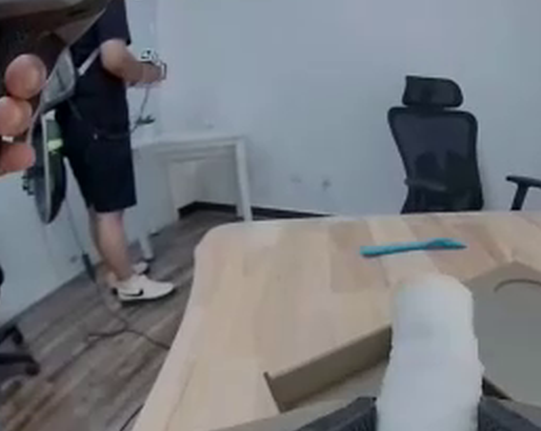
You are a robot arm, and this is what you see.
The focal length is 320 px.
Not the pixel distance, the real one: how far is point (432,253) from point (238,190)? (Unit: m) From point (432,253) to point (238,190) it is 2.51m.
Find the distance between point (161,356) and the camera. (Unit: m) The photo places point (161,356) at a depth of 1.39m.
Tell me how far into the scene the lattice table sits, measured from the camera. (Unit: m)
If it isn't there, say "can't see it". can't see it
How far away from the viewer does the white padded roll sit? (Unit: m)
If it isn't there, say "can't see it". The white padded roll sits 0.08m from the camera.
